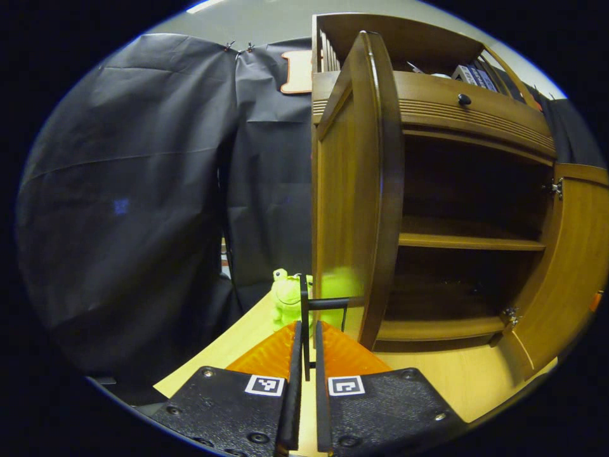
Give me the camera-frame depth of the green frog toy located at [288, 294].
approximately 0.521 metres
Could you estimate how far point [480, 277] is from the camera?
approximately 0.509 metres
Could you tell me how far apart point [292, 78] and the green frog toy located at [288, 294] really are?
approximately 0.941 metres
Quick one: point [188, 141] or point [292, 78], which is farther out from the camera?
point [292, 78]
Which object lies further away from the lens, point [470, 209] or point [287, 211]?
point [287, 211]
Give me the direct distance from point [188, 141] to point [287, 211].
approximately 0.448 metres
